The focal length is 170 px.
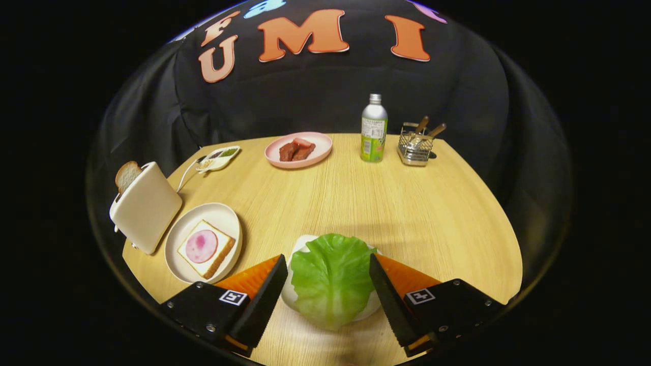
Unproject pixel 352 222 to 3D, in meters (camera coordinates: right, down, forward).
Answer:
(0.037, 0.065, 0.279)

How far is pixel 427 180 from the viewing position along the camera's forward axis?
0.352 metres

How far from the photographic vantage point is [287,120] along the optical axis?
66.4 centimetres

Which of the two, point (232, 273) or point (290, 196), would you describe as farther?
point (290, 196)

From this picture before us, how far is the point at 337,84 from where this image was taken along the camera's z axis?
1.675 ft

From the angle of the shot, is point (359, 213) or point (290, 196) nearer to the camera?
point (359, 213)

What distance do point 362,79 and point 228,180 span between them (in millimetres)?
601

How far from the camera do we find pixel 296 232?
0.888ft

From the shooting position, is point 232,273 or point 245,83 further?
point 245,83

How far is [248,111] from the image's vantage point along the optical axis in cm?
65.4

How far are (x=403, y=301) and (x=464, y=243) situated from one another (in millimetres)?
248

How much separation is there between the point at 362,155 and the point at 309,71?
453mm

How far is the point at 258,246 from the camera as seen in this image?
9.67 inches

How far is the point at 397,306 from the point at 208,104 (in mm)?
1129

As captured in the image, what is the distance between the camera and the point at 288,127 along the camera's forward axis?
69.1cm

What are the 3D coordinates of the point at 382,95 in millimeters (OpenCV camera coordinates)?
(194, -408, 517)

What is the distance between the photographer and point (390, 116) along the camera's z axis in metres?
0.577

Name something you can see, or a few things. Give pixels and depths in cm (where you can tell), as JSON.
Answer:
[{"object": "leafy greens", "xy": [331, 277]}, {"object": "white tray", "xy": [374, 305]}, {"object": "toaster", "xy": [147, 205]}, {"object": "plate", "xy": [224, 216], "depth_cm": 28.3}]
